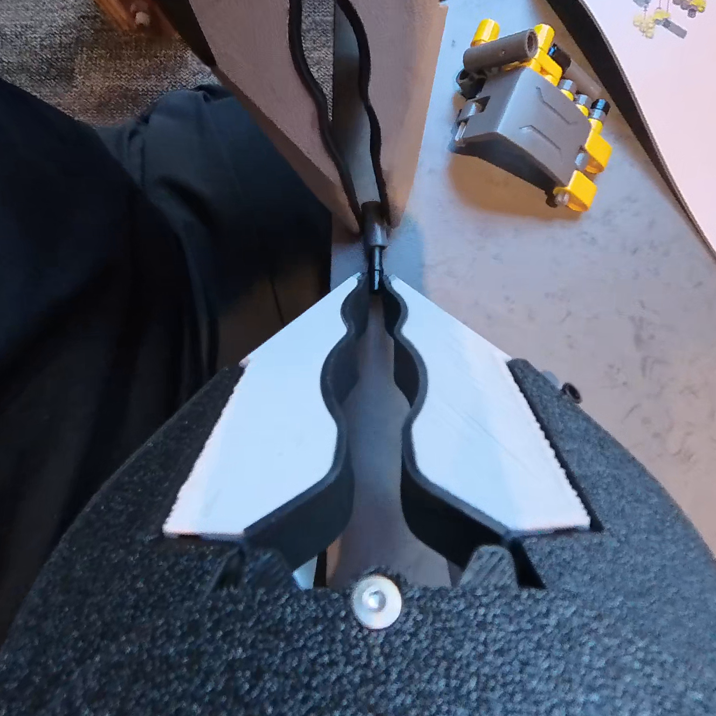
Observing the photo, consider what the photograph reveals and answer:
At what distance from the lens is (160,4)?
101 mm

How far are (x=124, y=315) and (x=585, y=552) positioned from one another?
19.3 centimetres

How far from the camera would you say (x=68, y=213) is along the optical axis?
177 mm

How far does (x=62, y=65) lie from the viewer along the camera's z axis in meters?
0.881

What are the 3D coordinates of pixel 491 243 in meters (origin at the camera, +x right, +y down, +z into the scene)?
(0.049, -0.042, 0.151)

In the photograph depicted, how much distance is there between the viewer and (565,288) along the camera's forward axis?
0.489 feet

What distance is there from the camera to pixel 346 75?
0.511ft

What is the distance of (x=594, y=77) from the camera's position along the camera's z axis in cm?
15.0

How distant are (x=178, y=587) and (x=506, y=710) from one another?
41 millimetres

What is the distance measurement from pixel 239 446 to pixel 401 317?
56mm

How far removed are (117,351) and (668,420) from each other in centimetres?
21.3

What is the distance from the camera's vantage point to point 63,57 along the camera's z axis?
0.882 m

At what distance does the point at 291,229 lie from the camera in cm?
27.5

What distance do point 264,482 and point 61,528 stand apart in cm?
14.6

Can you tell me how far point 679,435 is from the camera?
0.145 metres

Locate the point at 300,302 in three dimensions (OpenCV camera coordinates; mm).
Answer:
(-37, -38, 281)

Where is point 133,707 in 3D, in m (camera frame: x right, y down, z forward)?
(-0.022, 0.034, 0.048)
